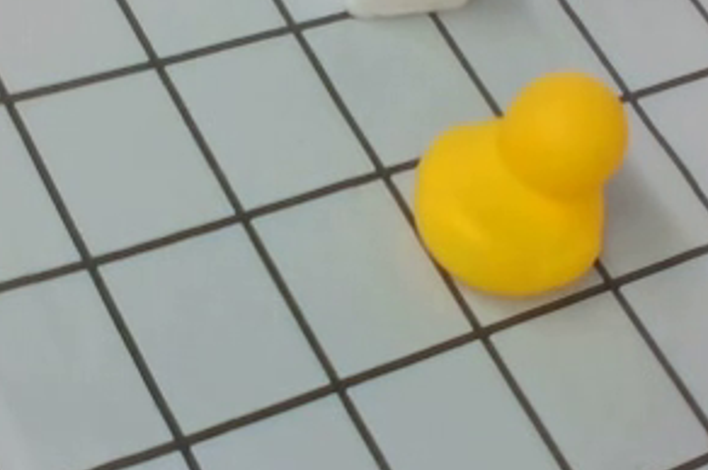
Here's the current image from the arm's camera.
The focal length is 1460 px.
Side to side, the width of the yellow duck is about 46 mm.
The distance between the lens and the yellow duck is 354 mm.
